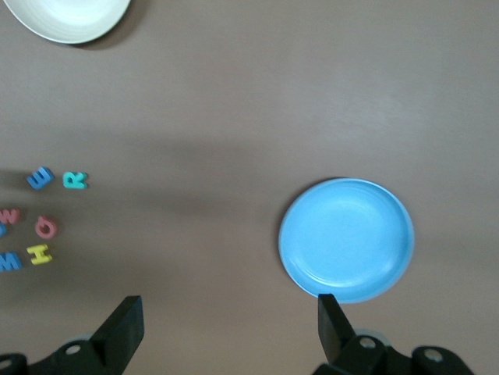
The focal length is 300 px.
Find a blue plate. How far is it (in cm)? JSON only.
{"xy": [347, 233], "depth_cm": 46.7}
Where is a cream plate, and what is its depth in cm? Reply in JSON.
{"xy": [63, 21], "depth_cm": 43.8}
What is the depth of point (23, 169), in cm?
49.0
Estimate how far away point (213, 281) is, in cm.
50.7
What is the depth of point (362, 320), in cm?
50.2
